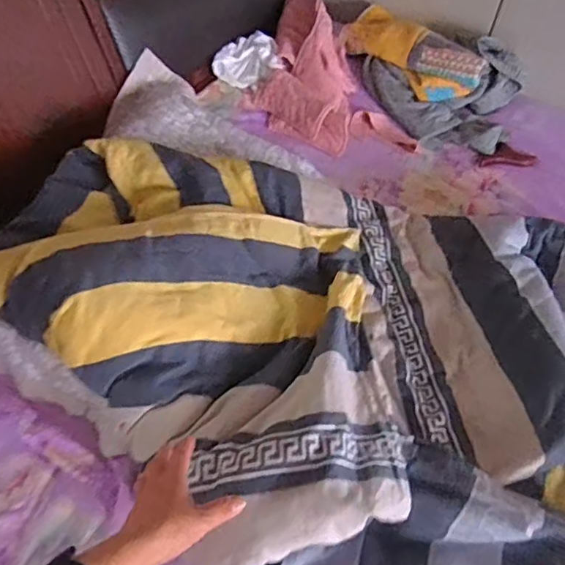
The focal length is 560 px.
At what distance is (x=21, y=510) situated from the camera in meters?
0.717

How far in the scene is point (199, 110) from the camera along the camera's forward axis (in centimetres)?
109.6

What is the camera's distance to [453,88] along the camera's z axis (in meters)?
1.324

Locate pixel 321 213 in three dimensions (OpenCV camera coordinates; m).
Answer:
(0.069, -0.120, 0.992)

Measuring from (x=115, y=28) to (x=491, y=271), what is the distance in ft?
2.725

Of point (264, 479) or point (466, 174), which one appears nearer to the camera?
point (264, 479)

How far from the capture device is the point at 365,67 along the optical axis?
4.523 feet

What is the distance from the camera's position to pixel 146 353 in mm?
696

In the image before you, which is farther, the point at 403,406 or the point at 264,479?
the point at 403,406

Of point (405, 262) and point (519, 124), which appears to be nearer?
point (405, 262)

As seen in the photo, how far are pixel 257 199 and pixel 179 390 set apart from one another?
14.41 inches

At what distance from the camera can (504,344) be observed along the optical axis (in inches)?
33.62

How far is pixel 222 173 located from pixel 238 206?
2.91 inches

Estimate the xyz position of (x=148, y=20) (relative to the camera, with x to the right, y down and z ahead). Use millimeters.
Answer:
(-272, -531, 1183)

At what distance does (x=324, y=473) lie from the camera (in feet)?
2.048

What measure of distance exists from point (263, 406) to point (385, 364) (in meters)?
0.213

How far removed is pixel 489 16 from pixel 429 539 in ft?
3.924

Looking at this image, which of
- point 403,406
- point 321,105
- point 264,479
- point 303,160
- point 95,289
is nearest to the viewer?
point 264,479

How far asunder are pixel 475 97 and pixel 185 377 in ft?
3.395

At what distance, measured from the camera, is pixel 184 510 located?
1.498 ft

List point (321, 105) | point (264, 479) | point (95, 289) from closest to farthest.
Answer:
1. point (264, 479)
2. point (95, 289)
3. point (321, 105)

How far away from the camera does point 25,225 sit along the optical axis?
0.837m

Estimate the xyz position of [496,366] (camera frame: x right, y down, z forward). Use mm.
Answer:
(323, 127, 834)
